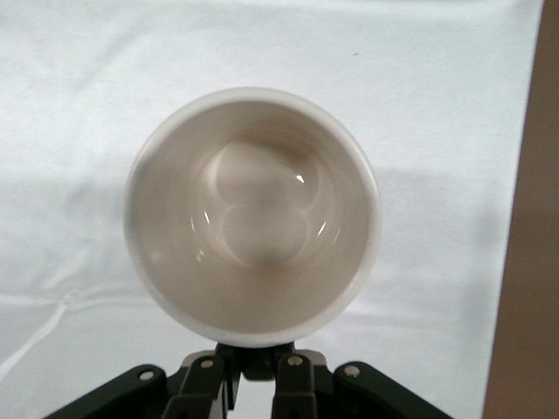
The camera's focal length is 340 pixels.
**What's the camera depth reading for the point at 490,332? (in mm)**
329 millimeters

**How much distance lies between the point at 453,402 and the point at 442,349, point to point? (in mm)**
58 millimeters

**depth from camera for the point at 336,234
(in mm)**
186 millimeters

